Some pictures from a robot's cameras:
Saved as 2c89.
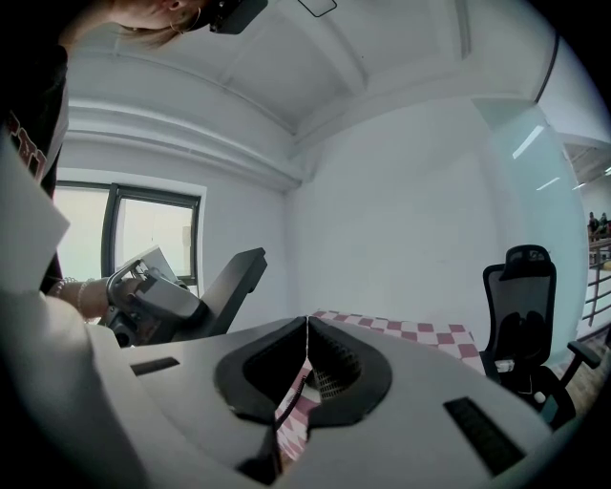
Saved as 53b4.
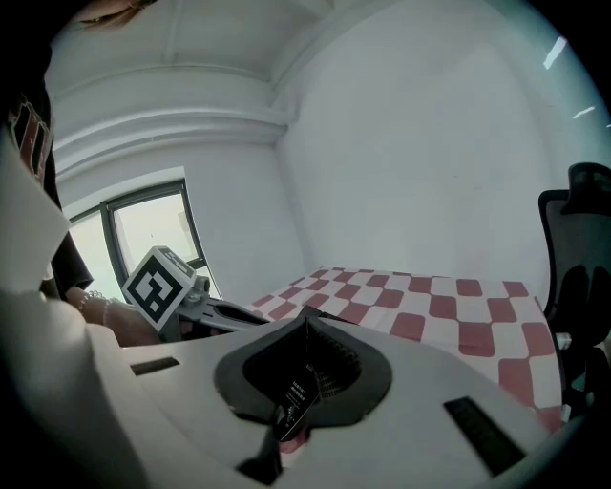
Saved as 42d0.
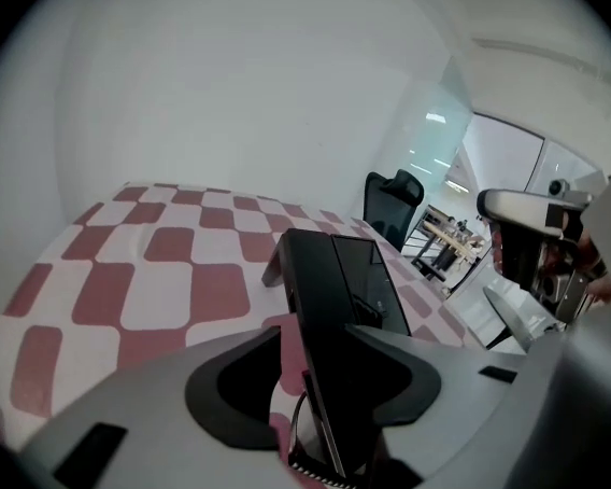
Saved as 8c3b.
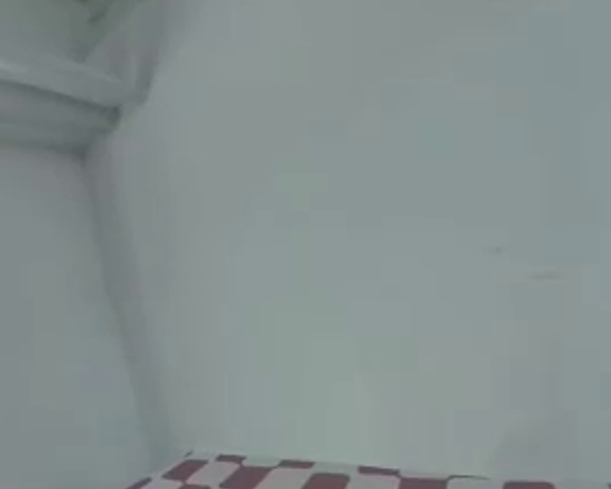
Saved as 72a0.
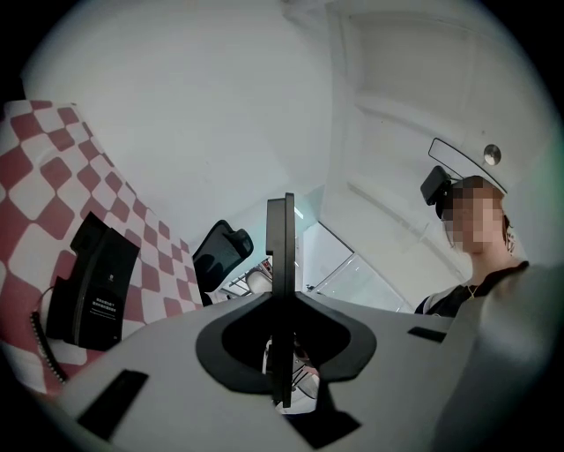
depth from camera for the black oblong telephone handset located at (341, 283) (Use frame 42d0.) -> about 0.13 meters
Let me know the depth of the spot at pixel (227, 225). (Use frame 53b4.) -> about 1.28 meters
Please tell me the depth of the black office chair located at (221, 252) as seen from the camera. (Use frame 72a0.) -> about 1.06 meters
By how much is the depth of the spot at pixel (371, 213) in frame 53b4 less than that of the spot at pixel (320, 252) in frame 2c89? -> 0.58 meters
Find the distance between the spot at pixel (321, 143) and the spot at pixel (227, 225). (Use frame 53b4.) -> about 1.14 meters
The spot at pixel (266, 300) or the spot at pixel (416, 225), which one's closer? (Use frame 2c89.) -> the spot at pixel (416, 225)
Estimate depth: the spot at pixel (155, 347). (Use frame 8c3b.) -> about 1.37 meters
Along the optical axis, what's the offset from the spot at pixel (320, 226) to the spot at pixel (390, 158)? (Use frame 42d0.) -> about 0.72 meters
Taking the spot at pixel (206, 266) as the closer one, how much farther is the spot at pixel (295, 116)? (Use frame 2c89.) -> about 0.80 meters
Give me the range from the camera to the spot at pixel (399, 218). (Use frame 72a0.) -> about 1.81 meters
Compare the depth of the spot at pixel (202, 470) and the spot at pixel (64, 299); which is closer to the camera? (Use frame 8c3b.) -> the spot at pixel (202, 470)
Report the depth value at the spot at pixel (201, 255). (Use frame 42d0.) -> about 0.20 meters
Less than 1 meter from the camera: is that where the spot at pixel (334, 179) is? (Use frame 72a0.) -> no
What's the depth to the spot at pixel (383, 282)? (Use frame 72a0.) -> about 1.64 meters
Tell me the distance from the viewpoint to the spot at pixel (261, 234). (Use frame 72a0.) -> about 1.76 meters
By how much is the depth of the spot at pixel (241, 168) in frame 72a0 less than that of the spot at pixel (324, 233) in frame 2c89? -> 0.48 meters
